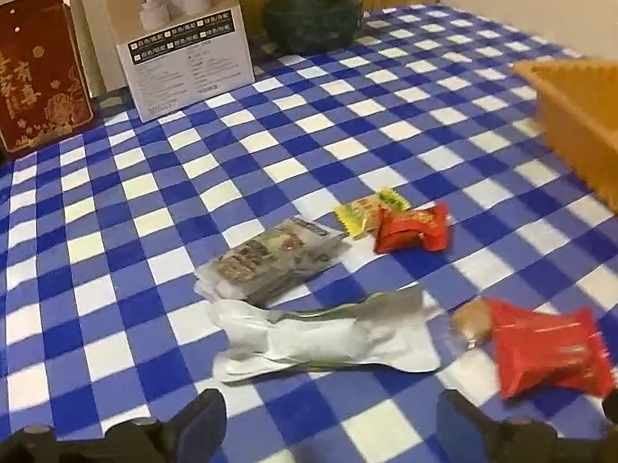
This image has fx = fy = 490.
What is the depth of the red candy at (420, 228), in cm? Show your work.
Actual size ≈ 4.3 cm
Opposite edges: (378, 230), (448, 227)
Size in the image = √((448 - 378)² + (230 - 227)²) = 70 px
Distance = focal length × actual size / size in the image = 490 × 4.3 / 70 = 30.1 cm
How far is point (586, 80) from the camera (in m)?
0.36
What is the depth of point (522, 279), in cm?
27.5
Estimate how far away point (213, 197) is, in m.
0.36
